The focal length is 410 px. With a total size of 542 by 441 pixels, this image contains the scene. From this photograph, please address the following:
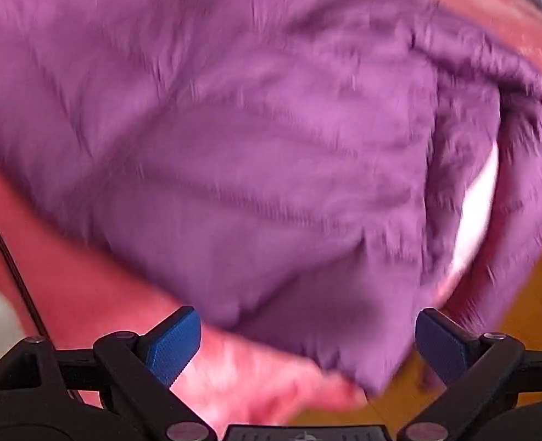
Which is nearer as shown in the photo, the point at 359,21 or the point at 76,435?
the point at 76,435

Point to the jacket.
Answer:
[223, 115]

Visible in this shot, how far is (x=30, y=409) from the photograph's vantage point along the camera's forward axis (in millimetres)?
58

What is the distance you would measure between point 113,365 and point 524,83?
0.411m

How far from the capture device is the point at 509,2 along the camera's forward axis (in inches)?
37.15

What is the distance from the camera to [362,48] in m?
0.295

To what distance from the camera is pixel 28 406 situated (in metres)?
0.059

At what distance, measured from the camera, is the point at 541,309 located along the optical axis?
2.647 feet

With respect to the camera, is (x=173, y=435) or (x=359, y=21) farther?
(x=359, y=21)

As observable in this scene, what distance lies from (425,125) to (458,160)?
3.8 cm

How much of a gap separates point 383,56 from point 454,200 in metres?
0.126

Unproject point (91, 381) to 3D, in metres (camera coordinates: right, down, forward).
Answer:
(-0.042, 0.036, 0.084)

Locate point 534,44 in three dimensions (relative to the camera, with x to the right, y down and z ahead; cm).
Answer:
(55.2, -38.7, 69.5)

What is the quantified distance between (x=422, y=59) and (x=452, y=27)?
0.199ft

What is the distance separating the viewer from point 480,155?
301 millimetres

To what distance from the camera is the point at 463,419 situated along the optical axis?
58 millimetres

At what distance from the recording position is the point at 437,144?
297mm

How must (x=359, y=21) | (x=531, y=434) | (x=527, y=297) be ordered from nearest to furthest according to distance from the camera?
1. (x=531, y=434)
2. (x=359, y=21)
3. (x=527, y=297)
